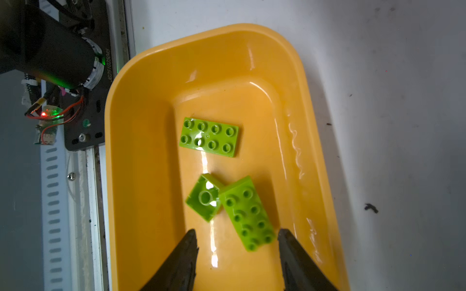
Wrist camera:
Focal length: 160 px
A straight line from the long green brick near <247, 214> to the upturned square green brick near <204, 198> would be 5 cm long.
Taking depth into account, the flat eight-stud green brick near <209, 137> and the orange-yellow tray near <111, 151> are 9 cm apart.
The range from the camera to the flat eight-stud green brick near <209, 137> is 18 cm.
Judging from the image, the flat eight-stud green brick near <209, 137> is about 6 cm long.
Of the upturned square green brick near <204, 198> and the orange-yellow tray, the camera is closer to the orange-yellow tray.
